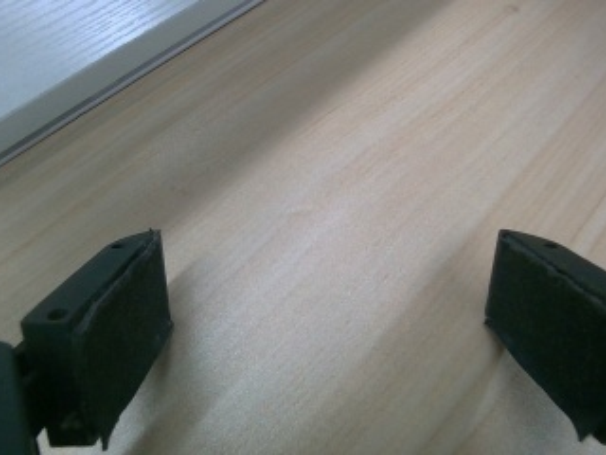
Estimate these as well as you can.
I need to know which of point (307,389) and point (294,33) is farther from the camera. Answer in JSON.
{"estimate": "point (294,33)"}
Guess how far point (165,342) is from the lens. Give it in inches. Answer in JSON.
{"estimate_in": 3.9}
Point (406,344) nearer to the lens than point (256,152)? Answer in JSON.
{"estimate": true}
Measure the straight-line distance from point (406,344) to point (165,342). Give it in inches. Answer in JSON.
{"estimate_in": 2.4}
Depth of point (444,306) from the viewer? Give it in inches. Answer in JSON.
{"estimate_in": 4.3}
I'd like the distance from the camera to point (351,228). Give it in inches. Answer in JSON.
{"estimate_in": 4.7}
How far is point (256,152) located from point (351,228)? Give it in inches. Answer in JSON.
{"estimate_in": 1.5}
